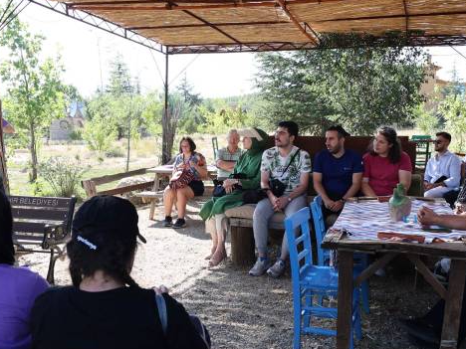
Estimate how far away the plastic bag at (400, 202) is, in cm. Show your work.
Opposite edges: (399, 183), (399, 221)
Real size ~ 26.6 cm
Size in the image = 221 - 183 = 38 px
Focal length ~ 510 px
Distance = focal length * real size / size in the image = 510 * 26.6 / 38 = 357.0 cm
